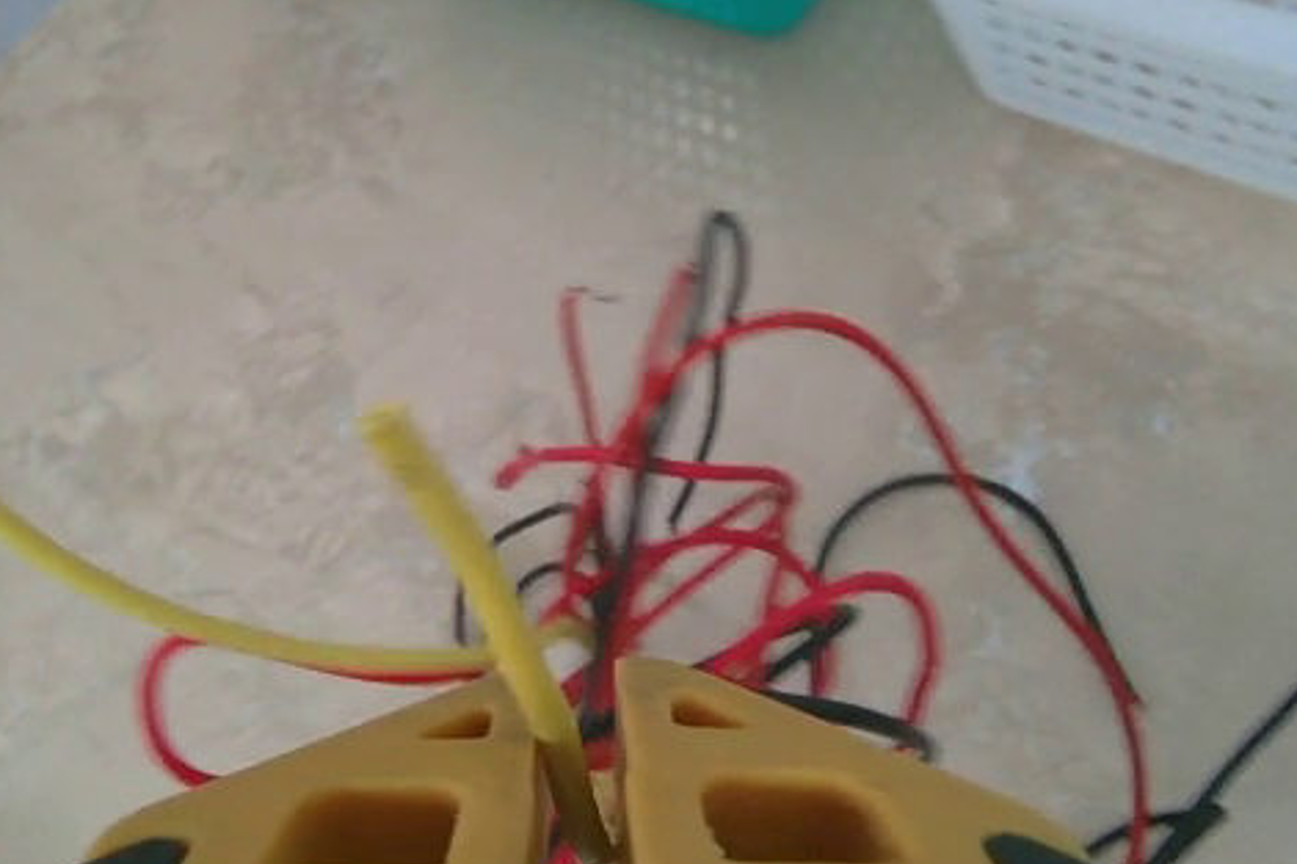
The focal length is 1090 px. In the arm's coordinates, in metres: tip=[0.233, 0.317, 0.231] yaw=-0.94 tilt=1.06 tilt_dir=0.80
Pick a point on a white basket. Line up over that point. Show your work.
White basket: pixel (1135, 81)
Spot straight below the gripper: (583, 713)
Offset right in the image ≈ 0.108 m
Offset up in the image ≈ 0.191 m
Image right, in the arm's axes = (cos(yaw), sin(yaw)) = (cos(-0.94), sin(-0.94)) = (0.590, -0.808)
Image up, in the arm's axes = (-sin(yaw), cos(yaw)) = (0.808, 0.590)
Move = offset right · image right + offset up · image up = 0.108 · (0.590, -0.808) + 0.191 · (0.808, 0.590) = (0.218, 0.025) m
New position = tip + move = (0.233, 0.317) + (0.218, 0.025) = (0.451, 0.342) m
Distance to move = √(0.218² + 0.025²) = 0.219 m
Lined up before the move (within 0.02 m)? 0.219 ≥ 0.02, so no
